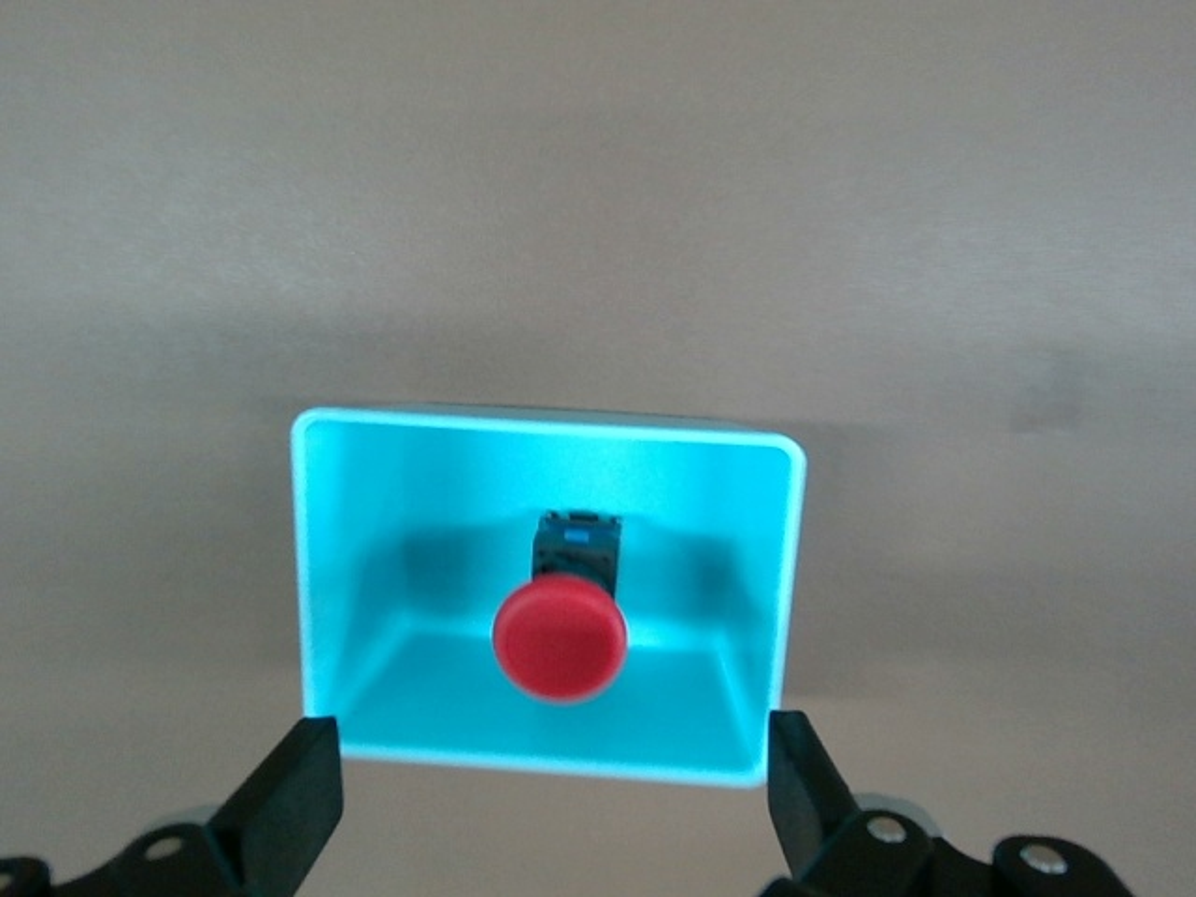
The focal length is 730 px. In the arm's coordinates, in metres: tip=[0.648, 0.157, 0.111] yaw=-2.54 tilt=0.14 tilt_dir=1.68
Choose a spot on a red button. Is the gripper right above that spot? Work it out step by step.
Red button: at (557, 626)
Going straight down, the gripper lands at: (576, 647)
Offset right in the picture ≈ -0.005 m
Offset up in the picture ≈ 0.006 m
Picture right, in the arm's axes = (cos(yaw), sin(yaw)) = (cos(-2.54), sin(-2.54)) = (-0.824, -0.566)
Picture up, in the arm's axes = (-sin(yaw), cos(yaw)) = (0.566, -0.824)
Move = offset right * picture right + offset up * picture up = -0.005 * (-0.824, -0.566) + 0.006 * (0.566, -0.824) = (0.008, -0.002) m
New position = tip + move = (0.648, 0.157) + (0.008, -0.002) = (0.656, 0.155) m
Length of the move = sqrt(0.008^2 + (-0.002)^2) = 0.008 m
Lined up (within 0.02 m)? 0.008 < 0.02, so yes
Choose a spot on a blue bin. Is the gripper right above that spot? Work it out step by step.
Blue bin: at (421, 503)
Going straight down, the gripper lands at: (576, 647)
Offset right in the picture ≈ -0.069 m
Offset up in the picture ≈ 0.020 m
Picture right, in the arm's axes = (cos(yaw), sin(yaw)) = (cos(-2.54), sin(-2.54)) = (-0.824, -0.566)
Picture up, in the arm's axes = (-sin(yaw), cos(yaw)) = (0.566, -0.824)
Move = offset right * picture right + offset up * picture up = -0.069 * (-0.824, -0.566) + 0.020 * (0.566, -0.824) = (0.068, 0.023) m
New position = tip + move = (0.648, 0.157) + (0.068, 0.023) = (0.716, 0.180) m
Length of the move = sqrt(0.068^2 + 0.023^2) = 0.072 m
Lined up (within 0.02 m)? 0.072 >= 0.02, so no
